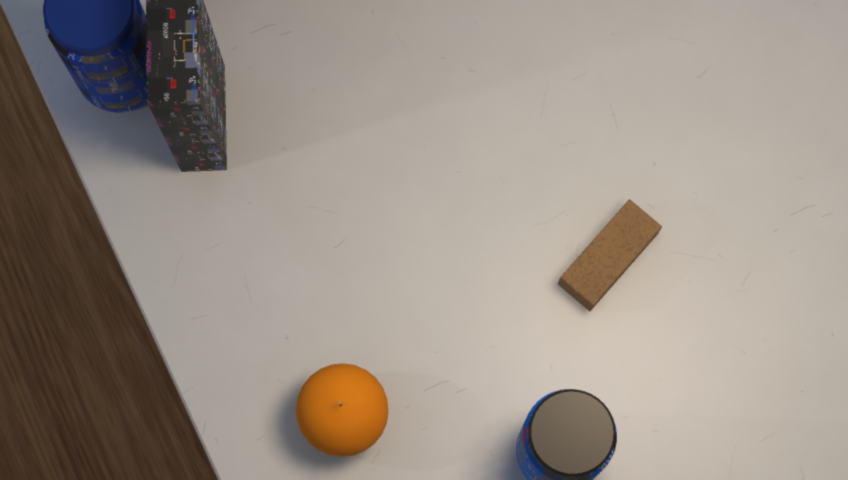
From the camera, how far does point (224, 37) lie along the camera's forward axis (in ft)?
4.89

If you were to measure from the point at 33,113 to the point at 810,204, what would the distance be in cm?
102.3

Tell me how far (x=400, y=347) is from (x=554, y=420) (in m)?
0.18

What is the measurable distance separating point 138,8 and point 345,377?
0.31 m

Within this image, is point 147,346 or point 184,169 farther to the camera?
point 147,346

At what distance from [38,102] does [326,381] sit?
903 mm

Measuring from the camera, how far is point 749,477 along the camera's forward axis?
1419mm

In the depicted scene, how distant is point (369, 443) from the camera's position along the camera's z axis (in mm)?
1383

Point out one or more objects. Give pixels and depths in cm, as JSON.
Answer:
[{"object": "jar", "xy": [566, 437], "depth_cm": 130.2}]

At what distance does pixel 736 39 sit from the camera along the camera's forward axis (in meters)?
1.49

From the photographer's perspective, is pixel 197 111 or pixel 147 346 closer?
pixel 197 111

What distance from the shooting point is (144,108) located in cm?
147.9

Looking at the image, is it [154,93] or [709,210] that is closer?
[154,93]

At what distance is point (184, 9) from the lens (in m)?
1.30

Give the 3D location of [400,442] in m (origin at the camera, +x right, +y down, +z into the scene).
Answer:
(-0.018, 0.153, 1.424)

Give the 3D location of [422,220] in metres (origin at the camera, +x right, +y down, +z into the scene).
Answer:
(-0.001, -0.015, 1.461)

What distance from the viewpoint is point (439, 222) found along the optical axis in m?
1.46

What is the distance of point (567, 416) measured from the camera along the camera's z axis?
130.5 cm
